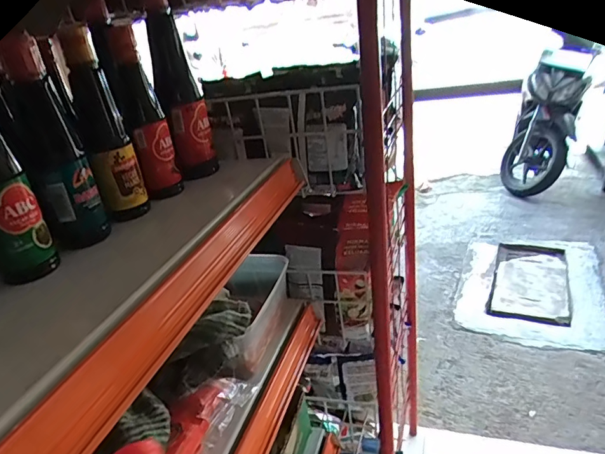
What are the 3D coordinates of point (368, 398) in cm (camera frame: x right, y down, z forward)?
(11.8, 30.8, 82.2)

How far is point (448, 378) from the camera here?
1.676 metres

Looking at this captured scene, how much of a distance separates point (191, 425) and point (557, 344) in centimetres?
178.6

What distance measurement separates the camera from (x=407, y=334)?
107.7 cm

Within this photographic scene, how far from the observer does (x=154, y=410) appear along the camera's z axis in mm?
387

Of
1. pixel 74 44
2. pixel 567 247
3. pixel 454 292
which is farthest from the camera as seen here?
pixel 567 247

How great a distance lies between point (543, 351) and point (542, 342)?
0.060 meters

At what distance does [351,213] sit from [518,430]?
1167 mm

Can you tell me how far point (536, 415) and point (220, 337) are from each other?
143.8cm

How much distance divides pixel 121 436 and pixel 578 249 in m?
2.582

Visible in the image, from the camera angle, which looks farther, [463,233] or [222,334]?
[463,233]

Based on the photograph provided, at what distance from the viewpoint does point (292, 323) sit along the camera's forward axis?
23.62 inches

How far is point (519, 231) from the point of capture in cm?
268.1

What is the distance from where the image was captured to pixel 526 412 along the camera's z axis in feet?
4.916

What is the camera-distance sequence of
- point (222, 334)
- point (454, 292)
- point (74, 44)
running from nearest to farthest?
point (74, 44) < point (222, 334) < point (454, 292)

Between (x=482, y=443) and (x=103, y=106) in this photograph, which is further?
(x=482, y=443)

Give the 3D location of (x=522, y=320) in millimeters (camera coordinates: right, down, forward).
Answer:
(909, 388, 1895)

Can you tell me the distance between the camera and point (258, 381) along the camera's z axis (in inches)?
19.70

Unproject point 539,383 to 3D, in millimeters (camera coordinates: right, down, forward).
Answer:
(829, 547, 1599)

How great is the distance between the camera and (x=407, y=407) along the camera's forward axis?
1.184 m

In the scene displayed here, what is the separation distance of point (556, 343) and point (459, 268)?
2.187 feet

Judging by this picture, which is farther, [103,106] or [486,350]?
[486,350]

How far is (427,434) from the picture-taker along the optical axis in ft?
4.224
